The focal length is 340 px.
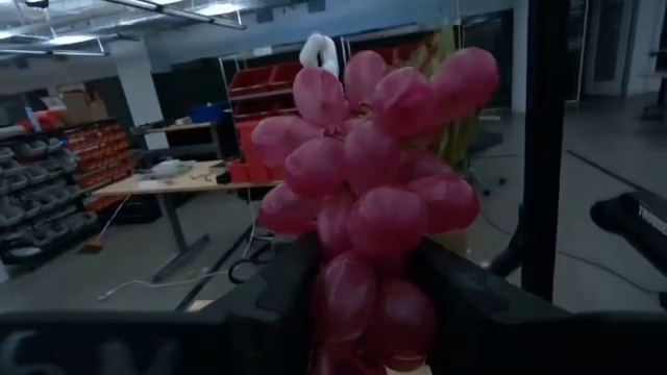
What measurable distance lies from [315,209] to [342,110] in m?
0.033

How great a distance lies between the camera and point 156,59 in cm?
549.8

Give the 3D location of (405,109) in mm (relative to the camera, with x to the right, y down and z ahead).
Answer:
(20, -23, 97)

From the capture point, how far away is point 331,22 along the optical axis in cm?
513.8

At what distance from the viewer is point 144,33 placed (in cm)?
534.2

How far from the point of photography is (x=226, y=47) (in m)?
5.400

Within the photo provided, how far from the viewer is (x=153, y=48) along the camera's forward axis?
214.51 inches

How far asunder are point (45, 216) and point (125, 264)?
1.249 metres

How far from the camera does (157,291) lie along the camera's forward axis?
2.892 metres

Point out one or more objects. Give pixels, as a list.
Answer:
- grapes (367, 198)

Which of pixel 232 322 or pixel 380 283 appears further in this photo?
pixel 380 283

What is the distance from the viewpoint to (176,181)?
9.030ft

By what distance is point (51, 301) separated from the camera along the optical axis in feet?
9.489

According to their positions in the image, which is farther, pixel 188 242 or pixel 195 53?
pixel 195 53

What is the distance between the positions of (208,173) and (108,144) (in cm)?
256.6

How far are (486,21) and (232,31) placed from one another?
3.878 meters

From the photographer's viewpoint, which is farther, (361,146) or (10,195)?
(10,195)

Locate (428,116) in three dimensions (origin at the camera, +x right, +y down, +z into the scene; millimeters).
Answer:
(27, -22, 100)
